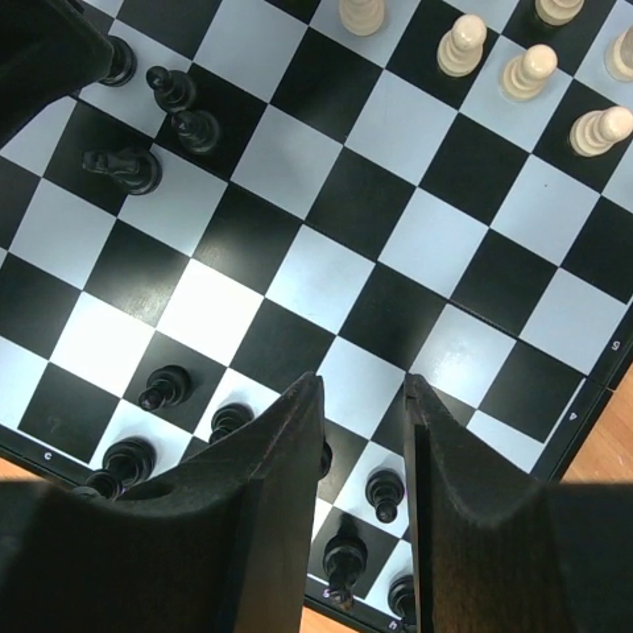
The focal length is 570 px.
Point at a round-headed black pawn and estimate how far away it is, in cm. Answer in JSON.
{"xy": [124, 62], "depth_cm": 20.3}
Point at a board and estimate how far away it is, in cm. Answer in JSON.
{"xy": [392, 236], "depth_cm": 21.7}
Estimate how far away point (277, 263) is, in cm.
21.7
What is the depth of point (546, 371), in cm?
22.6
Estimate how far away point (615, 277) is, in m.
0.22
